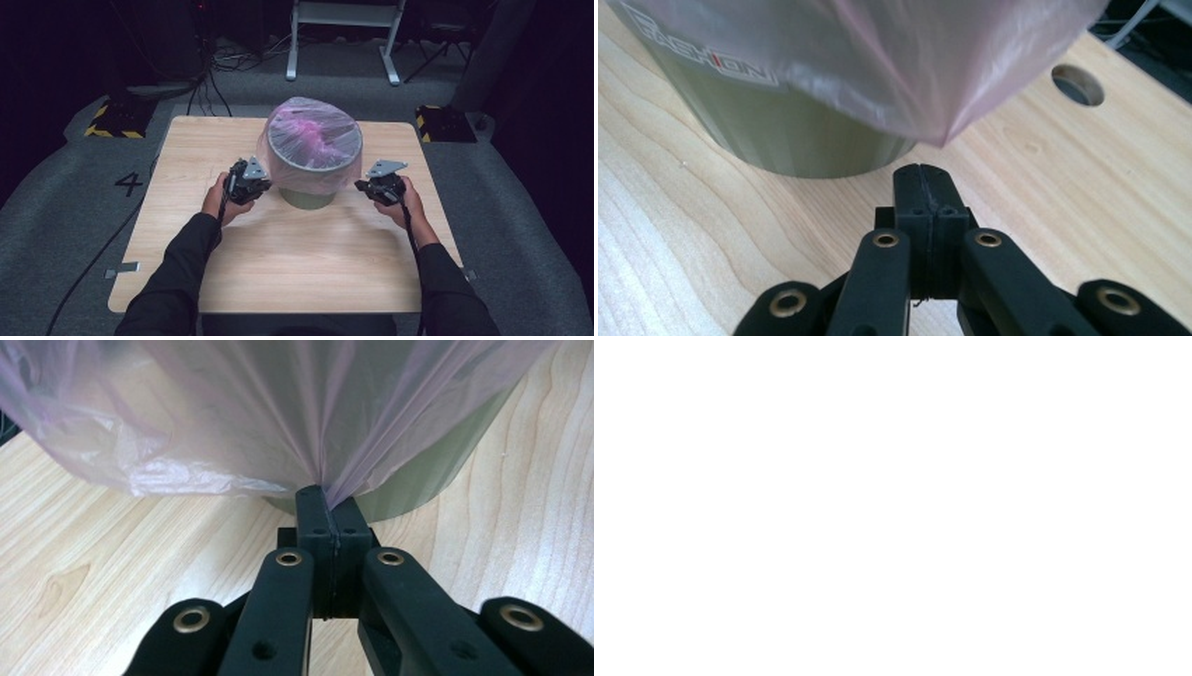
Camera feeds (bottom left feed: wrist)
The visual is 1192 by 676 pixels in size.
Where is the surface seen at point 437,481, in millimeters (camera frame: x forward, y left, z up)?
(162, -75, 14)

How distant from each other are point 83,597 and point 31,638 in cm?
3.3

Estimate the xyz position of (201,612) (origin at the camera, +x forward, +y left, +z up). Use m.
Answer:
(0.061, 0.019, -0.021)

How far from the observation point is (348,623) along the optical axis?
0.151 meters

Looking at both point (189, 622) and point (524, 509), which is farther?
point (524, 509)

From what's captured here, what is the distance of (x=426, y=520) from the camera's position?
173 millimetres

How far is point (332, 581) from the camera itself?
87 millimetres

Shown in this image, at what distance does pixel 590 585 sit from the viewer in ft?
0.471

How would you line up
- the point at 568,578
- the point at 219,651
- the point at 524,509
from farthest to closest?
the point at 524,509
the point at 568,578
the point at 219,651

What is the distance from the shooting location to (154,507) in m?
0.208

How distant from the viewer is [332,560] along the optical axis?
85 mm

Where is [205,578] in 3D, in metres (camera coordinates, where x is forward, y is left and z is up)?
(0.176, 0.053, -0.041)

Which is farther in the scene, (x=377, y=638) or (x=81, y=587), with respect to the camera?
(x=81, y=587)

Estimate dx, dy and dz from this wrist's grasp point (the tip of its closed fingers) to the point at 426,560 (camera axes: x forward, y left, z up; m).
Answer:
(0.048, -0.059, -0.020)

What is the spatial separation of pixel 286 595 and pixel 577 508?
18.4 cm

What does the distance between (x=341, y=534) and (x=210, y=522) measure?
5.06 inches

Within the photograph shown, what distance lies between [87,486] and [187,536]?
0.340 feet

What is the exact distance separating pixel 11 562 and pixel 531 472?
337 mm

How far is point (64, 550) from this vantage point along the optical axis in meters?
0.202

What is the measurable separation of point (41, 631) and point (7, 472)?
161mm

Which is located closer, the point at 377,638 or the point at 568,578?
the point at 377,638

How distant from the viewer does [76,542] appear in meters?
0.204

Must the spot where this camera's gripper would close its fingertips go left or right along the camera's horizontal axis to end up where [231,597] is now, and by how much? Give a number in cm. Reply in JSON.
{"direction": "left", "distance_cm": 4.5}

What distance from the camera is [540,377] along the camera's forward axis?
0.217 metres

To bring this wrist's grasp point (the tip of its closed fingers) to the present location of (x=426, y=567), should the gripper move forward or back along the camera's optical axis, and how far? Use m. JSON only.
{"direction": "forward", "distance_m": 0.046}

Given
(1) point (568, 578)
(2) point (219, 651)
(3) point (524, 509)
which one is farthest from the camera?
(3) point (524, 509)

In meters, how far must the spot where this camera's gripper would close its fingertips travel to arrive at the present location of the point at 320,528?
0.027
